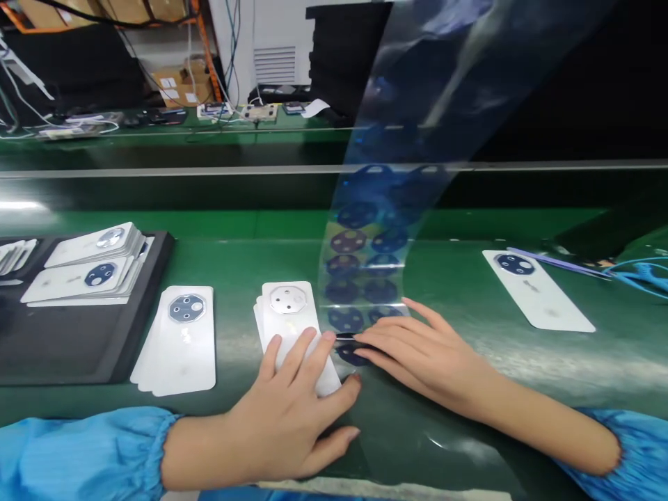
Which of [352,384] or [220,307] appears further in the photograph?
[220,307]

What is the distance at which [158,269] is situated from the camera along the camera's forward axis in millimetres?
295

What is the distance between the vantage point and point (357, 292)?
354mm

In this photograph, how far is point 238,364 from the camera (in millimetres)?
252

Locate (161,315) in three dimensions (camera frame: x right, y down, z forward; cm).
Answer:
(-24.5, 12.5, 26.4)

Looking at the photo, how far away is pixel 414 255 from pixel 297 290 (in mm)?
228

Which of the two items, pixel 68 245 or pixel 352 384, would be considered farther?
pixel 68 245

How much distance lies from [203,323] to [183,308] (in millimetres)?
44

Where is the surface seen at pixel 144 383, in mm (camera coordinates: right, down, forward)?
(-224, 214, 210)

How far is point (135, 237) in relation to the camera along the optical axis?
294 mm

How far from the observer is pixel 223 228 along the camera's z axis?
16.93 inches

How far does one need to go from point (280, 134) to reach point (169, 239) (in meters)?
0.679

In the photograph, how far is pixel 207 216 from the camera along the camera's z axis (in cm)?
49.1

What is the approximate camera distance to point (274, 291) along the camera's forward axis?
0.319 metres

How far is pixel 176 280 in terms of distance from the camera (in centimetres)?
30.8

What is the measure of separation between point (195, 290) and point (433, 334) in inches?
12.26

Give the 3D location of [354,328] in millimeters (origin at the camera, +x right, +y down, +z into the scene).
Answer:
(26, 143, 325)

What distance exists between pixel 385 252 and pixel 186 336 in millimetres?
319

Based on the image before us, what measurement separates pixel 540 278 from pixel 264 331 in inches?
17.55

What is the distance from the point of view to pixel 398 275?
37.2cm
